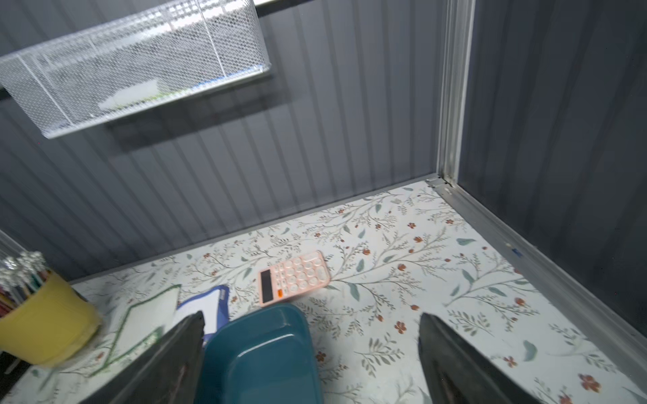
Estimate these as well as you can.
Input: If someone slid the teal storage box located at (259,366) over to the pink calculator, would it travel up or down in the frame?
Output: up
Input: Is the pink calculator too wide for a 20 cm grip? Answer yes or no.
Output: No
